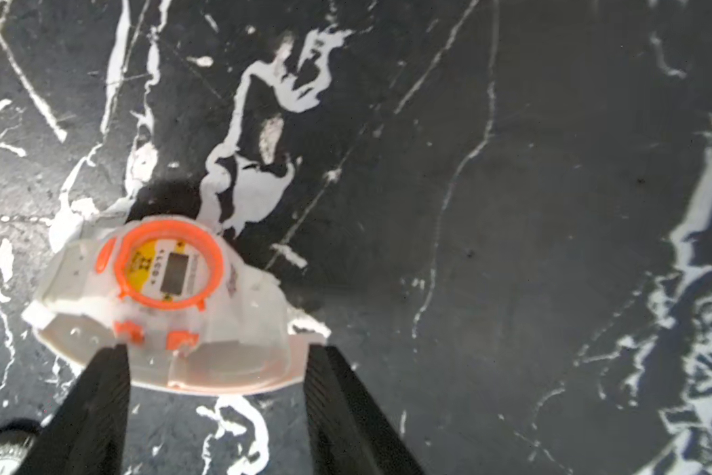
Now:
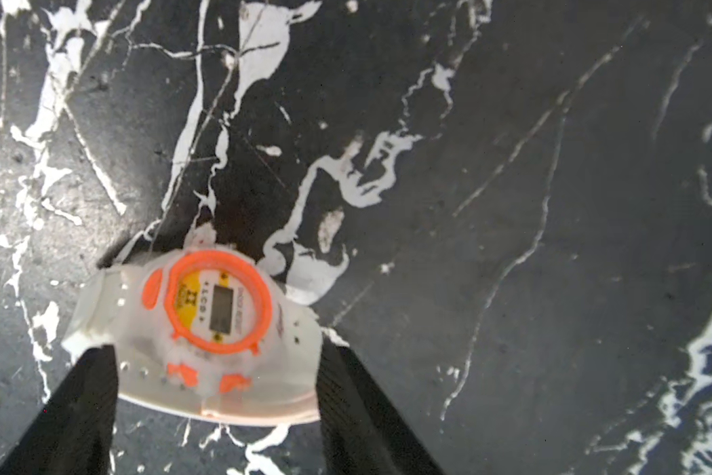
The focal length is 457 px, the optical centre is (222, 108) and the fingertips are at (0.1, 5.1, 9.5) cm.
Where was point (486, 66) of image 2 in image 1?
out of view
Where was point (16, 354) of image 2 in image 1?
out of view
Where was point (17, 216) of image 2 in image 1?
out of view
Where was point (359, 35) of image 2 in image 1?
out of view
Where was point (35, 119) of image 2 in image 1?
out of view
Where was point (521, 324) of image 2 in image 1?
[484, 224]
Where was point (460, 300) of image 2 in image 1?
[416, 204]
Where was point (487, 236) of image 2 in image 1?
[434, 131]
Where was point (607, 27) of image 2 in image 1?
out of view
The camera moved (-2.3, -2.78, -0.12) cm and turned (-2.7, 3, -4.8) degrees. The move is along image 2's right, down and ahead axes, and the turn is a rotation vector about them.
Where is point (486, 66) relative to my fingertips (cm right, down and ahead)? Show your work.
Same point in image 1: out of view, so can't triangulate
Depth ~ 11.4 cm
Right of the camera = (x - centre x) * depth / focal length = (486 - 222) * 11.4 / 457 = 6.6 cm
Down from the camera = (y - centre y) * depth / focal length = (66 - 108) * 11.4 / 457 = -1.0 cm
From the fingertips = (right, down, depth) - fingertips = (6.6, -1.0, 11.4) - (0.1, 5.1, 9.5) = (6.5, -6.1, 1.9) cm
Would the fingertips close on that exact spot? no
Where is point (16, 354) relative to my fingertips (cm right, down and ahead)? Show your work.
Same point in image 1: out of view, so can't triangulate
Depth ~ 13.2 cm
Right of the camera ~ -5.9 cm
Down from the camera ~ 6.6 cm
From the fingertips = (right, down, depth) - fingertips = (-5.9, 6.6, 13.2) - (0.1, 5.1, 9.5) = (-6.0, 1.5, 3.7) cm
Would the fingertips close on that exact spot? no
